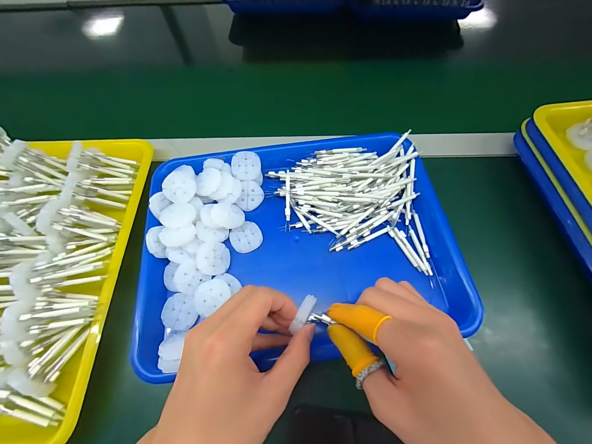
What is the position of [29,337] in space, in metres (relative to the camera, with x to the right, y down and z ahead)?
(-0.243, 0.106, 0.234)

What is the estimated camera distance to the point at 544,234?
30.9cm

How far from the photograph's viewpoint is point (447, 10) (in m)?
0.478

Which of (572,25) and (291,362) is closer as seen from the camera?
(291,362)

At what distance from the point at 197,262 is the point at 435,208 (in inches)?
10.61

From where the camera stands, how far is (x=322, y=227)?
295 mm

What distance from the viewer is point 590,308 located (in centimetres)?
27.3

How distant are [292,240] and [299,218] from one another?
0.028 m

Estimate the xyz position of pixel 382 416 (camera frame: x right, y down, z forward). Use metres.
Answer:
(0.055, 0.124, 0.163)

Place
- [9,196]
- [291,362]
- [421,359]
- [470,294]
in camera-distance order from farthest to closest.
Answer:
1. [9,196]
2. [470,294]
3. [291,362]
4. [421,359]

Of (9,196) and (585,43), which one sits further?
(585,43)

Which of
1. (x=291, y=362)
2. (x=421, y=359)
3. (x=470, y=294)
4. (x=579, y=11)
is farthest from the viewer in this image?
(x=579, y=11)

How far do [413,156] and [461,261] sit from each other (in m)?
0.131

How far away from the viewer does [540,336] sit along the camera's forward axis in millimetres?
262

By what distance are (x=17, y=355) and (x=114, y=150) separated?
234 millimetres

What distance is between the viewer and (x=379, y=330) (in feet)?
0.554

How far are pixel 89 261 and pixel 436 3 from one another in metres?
0.684

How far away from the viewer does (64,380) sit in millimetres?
242

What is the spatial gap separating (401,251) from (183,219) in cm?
24.5

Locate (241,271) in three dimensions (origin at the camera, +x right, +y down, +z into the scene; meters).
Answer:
(-0.059, 0.054, 0.279)

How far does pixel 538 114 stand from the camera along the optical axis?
0.302 meters

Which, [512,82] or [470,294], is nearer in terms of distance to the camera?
[470,294]

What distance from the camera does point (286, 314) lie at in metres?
0.206
